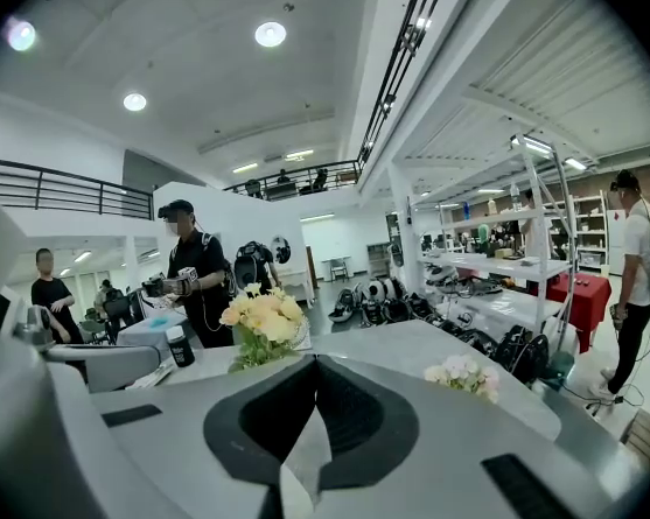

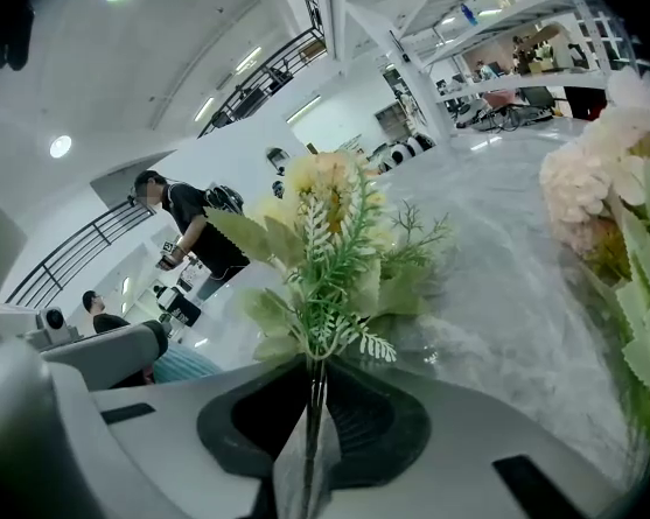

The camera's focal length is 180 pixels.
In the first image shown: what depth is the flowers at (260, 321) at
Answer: The camera sees the flowers at (260, 321) at a depth of 26 centimetres.
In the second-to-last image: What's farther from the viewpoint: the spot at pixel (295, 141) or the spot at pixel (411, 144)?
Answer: Measured from the camera, the farther of the spot at pixel (295, 141) and the spot at pixel (411, 144) is the spot at pixel (295, 141).
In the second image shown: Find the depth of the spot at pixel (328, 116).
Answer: The range from the camera to the spot at pixel (328, 116) is 431 centimetres.
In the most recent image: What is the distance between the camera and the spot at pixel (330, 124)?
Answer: Relative to the camera, the spot at pixel (330, 124) sits at a depth of 443 centimetres.
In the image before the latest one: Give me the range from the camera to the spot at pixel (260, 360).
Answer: The estimated depth of the spot at pixel (260, 360) from the camera is 27 centimetres.
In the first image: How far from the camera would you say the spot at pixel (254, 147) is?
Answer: From the lens, the spot at pixel (254, 147) is about 650 centimetres away.
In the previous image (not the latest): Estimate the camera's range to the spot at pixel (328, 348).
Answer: Looking through the camera, the spot at pixel (328, 348) is about 60 centimetres away.
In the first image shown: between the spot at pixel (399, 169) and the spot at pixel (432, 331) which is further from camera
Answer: Between the spot at pixel (399, 169) and the spot at pixel (432, 331), the greater distance from the camera belongs to the spot at pixel (399, 169).
